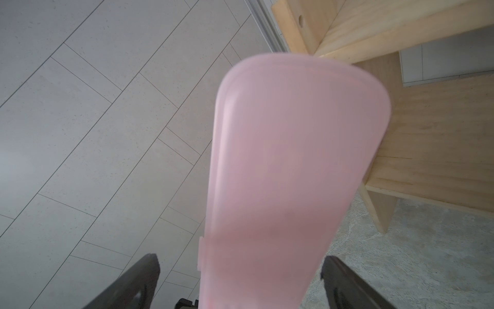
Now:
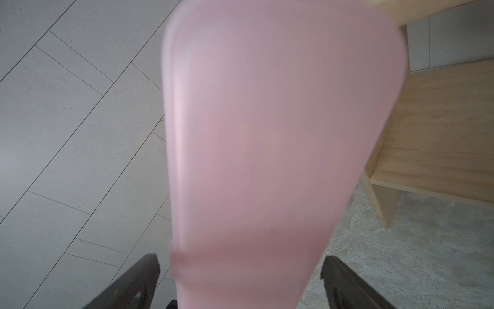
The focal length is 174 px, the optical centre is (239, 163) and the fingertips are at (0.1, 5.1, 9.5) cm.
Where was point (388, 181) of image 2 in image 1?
[383, 188]
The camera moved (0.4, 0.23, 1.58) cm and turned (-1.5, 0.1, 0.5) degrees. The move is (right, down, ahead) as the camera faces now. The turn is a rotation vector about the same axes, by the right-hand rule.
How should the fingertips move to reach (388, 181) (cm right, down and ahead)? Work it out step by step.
Same point in image 1: (383, 188)
Lens distortion: small
With the camera's turn undone = (383, 188) rotated by (1.5, -0.1, -0.5) degrees = (382, 182)
Shift in x = 382 - 388 = -6 px, too small to triangulate
Depth ≈ 25.2 cm
Right of the camera ≈ 21.8 cm
Down from the camera ≈ 2.4 cm
Offset = (right, down, depth) - fingertips = (21.8, 2.4, 25.2) - (0.1, 5.1, 9.5) = (21.7, -2.7, 15.7) cm
Between the fingers? no
